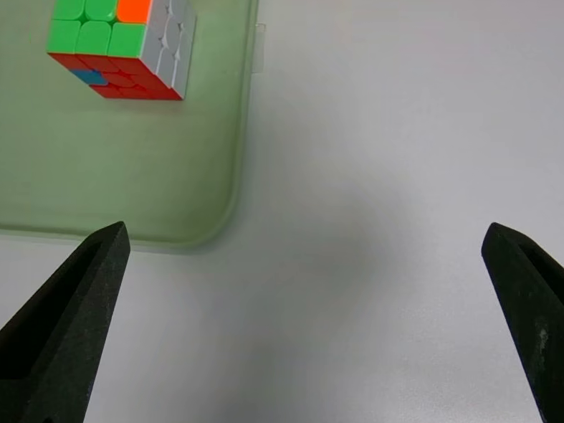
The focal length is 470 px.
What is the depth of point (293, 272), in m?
0.261
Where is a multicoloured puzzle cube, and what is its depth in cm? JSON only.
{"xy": [121, 38], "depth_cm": 23.2}
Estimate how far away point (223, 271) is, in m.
0.269
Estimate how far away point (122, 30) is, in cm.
23.2
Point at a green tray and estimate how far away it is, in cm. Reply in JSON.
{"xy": [6, 153], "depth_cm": 30.7}
